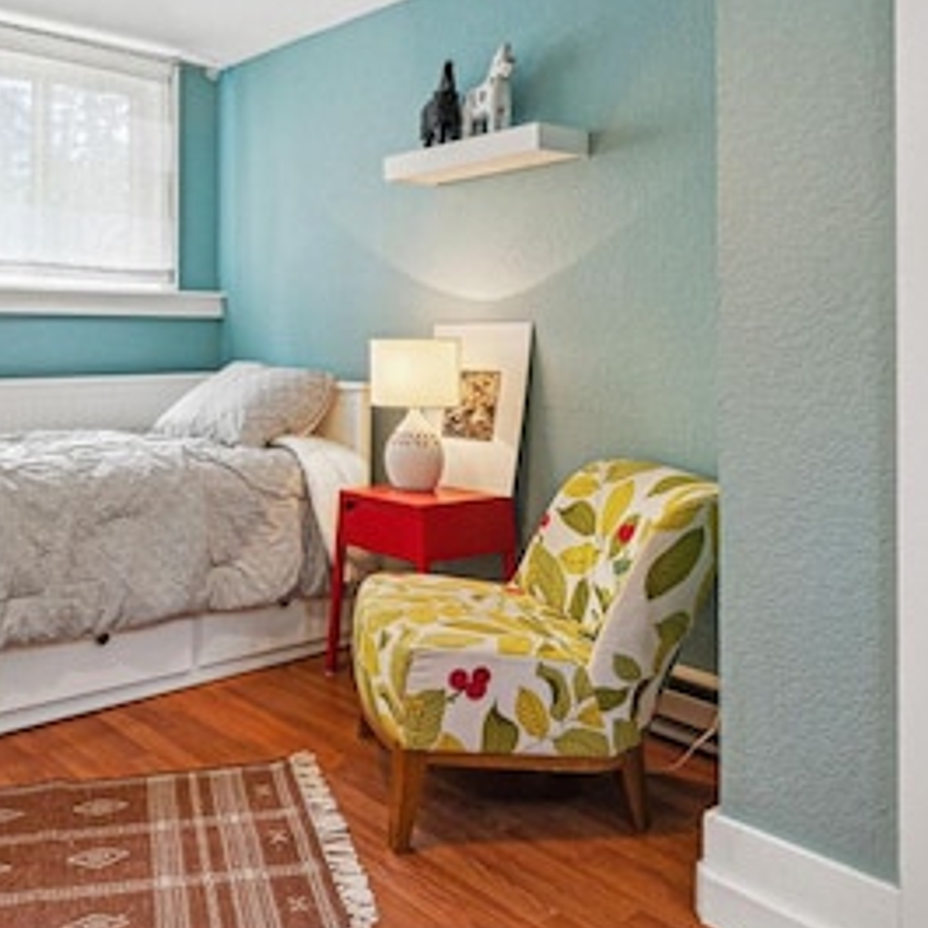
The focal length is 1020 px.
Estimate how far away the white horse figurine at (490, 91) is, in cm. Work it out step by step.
Endpoints: (503, 44), (498, 133)
True span ~ 27.9 cm
Apparent span = sqrt((503 - 498)**2 + (133 - 44)**2) = 89 px
Distance from the camera = focal length * true span / apparent span = 1020 * 27.9 / 89 = 319.8 cm
